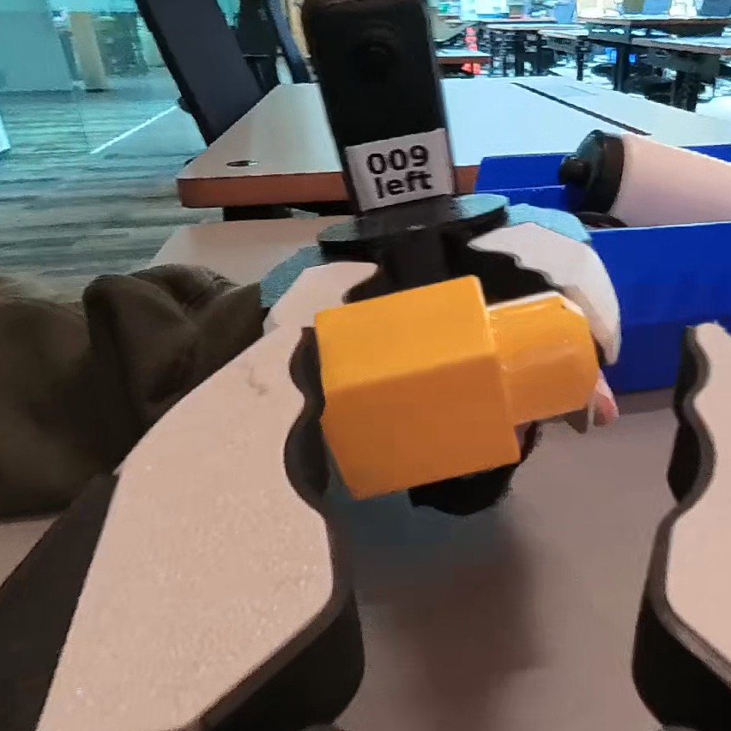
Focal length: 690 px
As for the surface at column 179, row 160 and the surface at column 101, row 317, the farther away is the surface at column 179, row 160.
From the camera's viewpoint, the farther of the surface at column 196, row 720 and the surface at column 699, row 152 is the surface at column 699, row 152.
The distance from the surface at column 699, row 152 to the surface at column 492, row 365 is 0.481 metres.
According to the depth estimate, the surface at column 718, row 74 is 3.095 metres from the camera.
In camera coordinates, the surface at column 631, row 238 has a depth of 0.323 metres.
